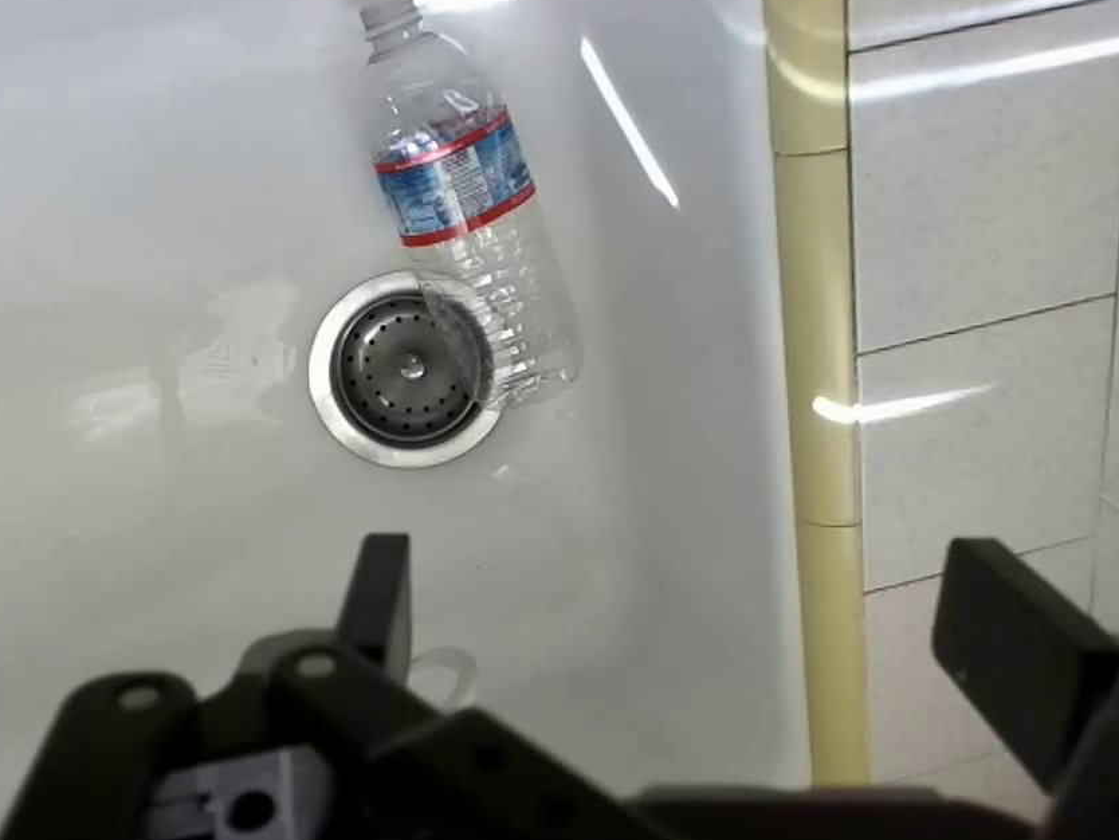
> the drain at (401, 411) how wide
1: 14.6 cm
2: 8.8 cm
2
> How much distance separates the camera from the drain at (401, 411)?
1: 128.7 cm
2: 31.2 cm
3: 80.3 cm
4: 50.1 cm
4
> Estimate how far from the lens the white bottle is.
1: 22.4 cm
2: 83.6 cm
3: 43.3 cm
3
